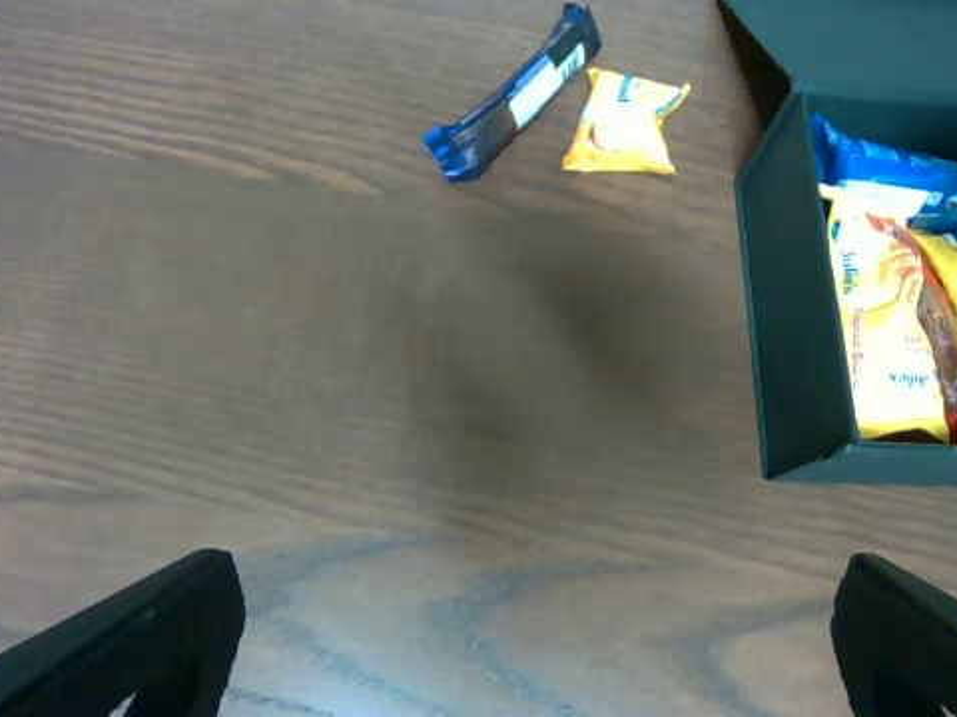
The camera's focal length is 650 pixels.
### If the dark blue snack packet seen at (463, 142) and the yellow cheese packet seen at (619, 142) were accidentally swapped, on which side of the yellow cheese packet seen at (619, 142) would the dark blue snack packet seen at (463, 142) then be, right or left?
right

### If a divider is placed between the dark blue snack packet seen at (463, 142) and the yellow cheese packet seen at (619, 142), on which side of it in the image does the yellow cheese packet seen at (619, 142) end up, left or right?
right

